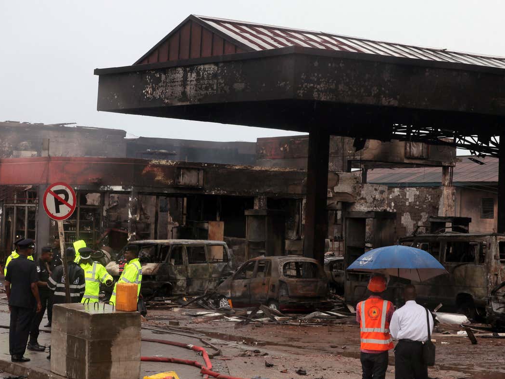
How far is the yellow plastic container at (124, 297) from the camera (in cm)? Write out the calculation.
Opposite edges: (126, 283), (126, 311)
Actual size ≈ 34.8 cm
Apparent size = 311 - 283 = 28 px
Focal length ≈ 820 px
Depth = focal length · actual size / apparent size = 820 · 34.8 / 28 = 1019.1 cm
